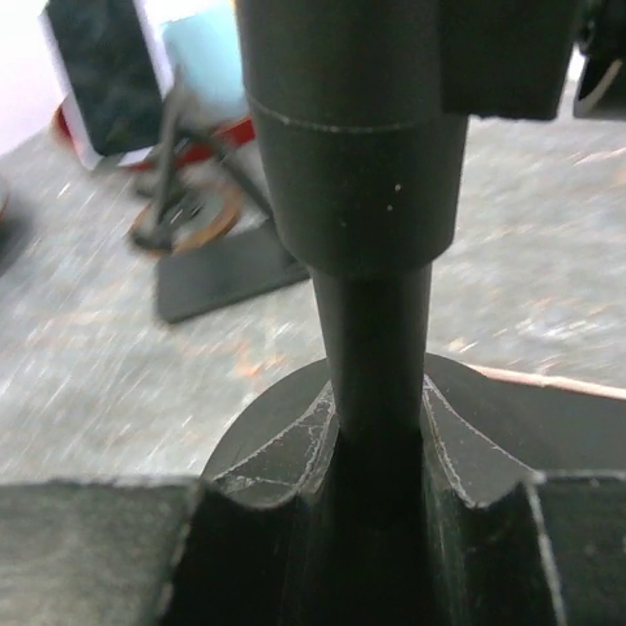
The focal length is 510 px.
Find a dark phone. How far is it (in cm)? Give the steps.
Position in the image: (98, 33)
Edges: (71, 81), (150, 59)
Size in the image = sqrt((150 - 71)^2 + (81 - 59)^2) = 82 px
Real size ≈ 5.9 cm
Distance from the camera = focal length * real size / size in the image = 510 * 5.9 / 82 = 36.7 cm
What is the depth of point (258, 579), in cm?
5.7
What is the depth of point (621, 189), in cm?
37.2
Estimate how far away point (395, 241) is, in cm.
6.3
